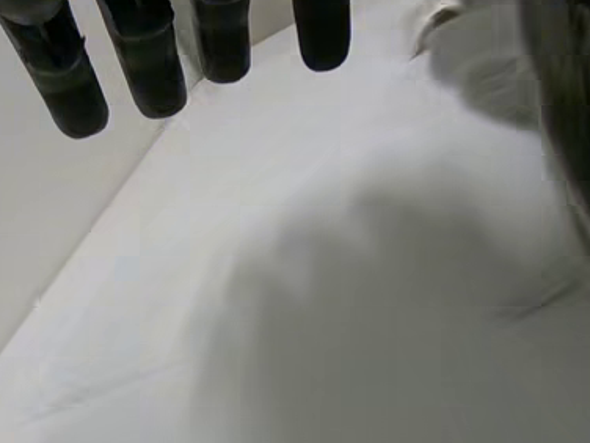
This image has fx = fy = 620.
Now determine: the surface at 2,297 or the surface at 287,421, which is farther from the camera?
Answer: The surface at 2,297.
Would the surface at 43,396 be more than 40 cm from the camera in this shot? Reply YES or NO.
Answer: NO.
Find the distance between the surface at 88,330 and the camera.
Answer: About 26 cm.
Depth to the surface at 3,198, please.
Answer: About 36 cm.
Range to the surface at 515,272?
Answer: About 15 cm.
